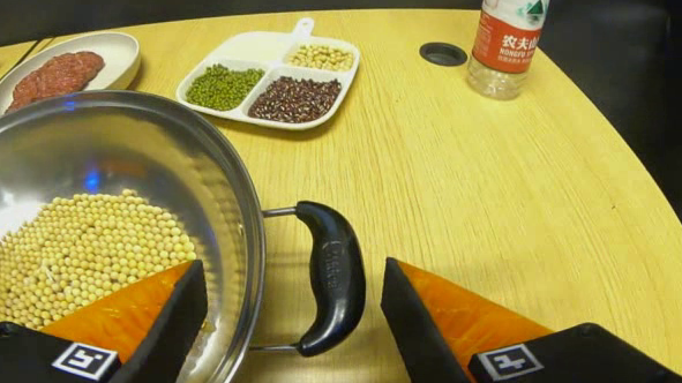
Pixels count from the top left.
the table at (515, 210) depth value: 25.3 centimetres
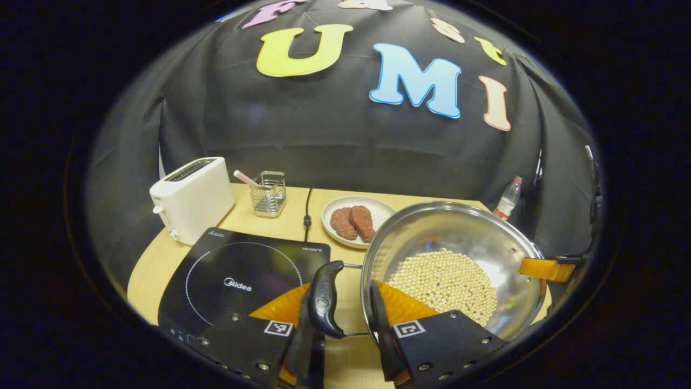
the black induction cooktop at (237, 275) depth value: 22.2 centimetres
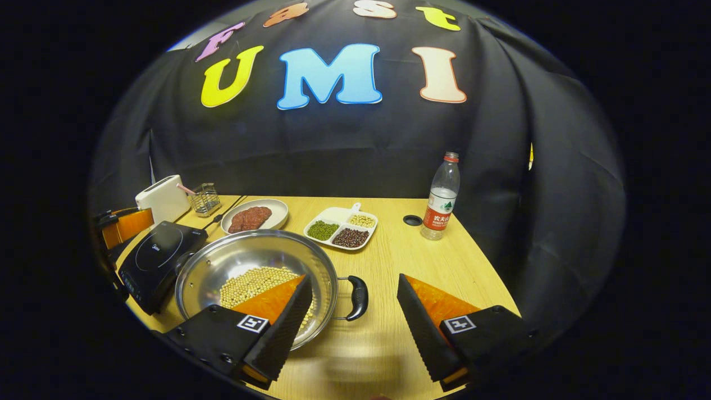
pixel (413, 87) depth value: 48.6 centimetres
